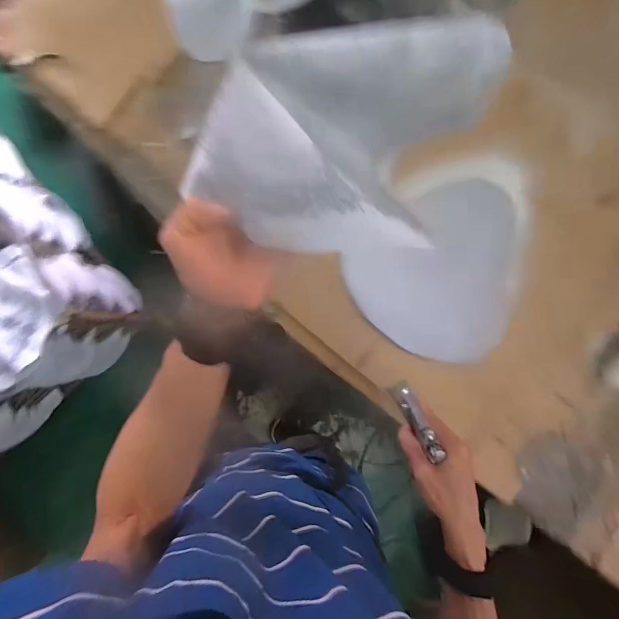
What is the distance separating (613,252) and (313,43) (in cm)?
76.1

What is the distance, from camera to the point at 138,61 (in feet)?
2.185

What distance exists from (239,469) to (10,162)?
4.773 feet

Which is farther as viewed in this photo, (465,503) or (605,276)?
(605,276)

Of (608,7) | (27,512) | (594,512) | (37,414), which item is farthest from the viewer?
(27,512)

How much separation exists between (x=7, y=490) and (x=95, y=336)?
782 mm

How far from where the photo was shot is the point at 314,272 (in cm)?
83.9

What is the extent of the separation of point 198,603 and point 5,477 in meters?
1.537

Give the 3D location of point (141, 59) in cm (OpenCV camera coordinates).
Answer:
(-30.8, -45.9, 66.9)

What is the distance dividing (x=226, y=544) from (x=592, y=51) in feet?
3.288

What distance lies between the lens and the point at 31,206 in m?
1.050

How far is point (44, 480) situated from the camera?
145.0cm

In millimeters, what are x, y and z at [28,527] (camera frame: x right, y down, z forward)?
(-1069, 827, 1383)

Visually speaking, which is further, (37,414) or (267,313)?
(37,414)

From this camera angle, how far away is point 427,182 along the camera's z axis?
2.289ft

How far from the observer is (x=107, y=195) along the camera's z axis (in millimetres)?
1149

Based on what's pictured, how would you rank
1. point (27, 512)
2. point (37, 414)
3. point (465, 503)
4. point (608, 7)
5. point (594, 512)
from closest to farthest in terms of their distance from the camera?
point (465, 503), point (608, 7), point (594, 512), point (37, 414), point (27, 512)

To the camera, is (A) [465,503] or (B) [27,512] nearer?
(A) [465,503]

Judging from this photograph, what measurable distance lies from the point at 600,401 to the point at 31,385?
1.342 metres

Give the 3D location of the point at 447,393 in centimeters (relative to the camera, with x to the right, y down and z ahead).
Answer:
(28.4, 17.3, 74.9)

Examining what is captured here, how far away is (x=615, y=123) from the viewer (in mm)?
698

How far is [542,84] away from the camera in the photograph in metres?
0.775

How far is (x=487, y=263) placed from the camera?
2.163 feet
